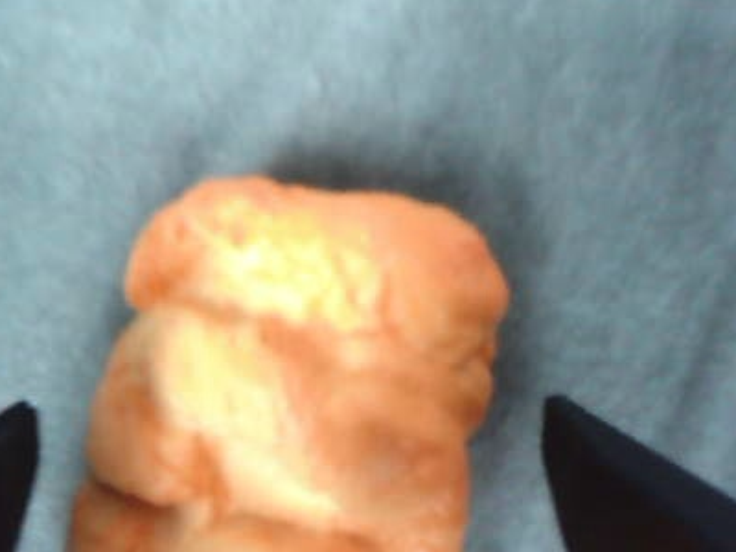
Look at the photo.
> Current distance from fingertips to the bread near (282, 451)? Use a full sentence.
The bread near (282, 451) is located 1.9 cm from the end effector's fingertips.
